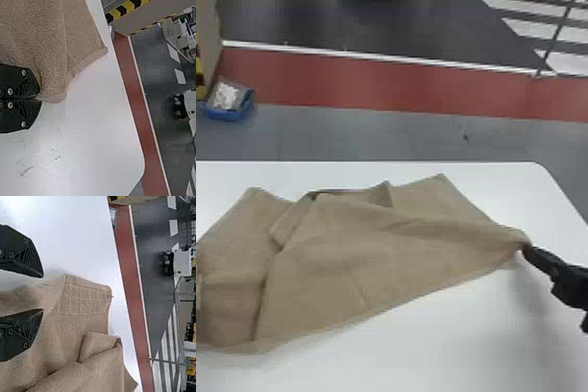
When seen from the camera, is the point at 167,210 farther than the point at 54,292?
Yes

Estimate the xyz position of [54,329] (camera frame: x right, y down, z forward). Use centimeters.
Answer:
(-7.2, 5.9, 29.7)

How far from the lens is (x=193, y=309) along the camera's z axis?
1182.3 centimetres

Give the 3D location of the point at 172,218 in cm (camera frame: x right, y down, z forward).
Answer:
(266.3, -272.5, 623.8)

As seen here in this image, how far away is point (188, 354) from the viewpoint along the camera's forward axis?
258.03 inches

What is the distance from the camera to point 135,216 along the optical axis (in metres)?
2.980

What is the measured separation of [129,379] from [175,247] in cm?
719.3

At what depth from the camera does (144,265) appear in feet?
10.954

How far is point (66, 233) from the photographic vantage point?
1.107ft

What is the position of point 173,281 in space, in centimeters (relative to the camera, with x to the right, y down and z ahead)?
(270.1, -45.3, 622.2)

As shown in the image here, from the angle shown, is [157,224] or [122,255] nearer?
[122,255]

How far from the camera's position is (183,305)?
25.404ft

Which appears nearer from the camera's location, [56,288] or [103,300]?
[56,288]

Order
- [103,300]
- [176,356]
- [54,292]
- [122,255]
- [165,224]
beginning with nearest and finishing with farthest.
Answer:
[54,292] < [103,300] < [122,255] < [165,224] < [176,356]

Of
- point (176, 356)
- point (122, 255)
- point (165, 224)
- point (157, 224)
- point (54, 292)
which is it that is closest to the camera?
point (54, 292)

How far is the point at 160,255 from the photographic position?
4.590 m

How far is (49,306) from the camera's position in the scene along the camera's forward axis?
0.945 feet

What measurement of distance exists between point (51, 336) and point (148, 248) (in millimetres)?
3644

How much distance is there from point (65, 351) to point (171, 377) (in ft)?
19.831

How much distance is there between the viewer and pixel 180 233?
26.104ft

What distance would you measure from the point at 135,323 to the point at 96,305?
2.622 m

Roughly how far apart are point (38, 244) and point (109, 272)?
22.8 cm

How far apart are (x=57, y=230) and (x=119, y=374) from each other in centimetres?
35.6
